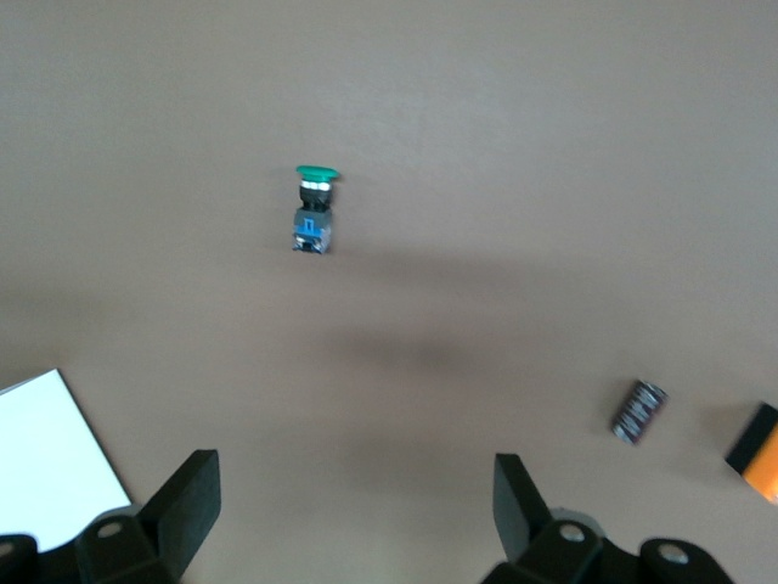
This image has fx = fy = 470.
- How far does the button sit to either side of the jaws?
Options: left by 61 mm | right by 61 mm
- left by 61 mm
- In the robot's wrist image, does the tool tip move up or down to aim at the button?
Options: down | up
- up
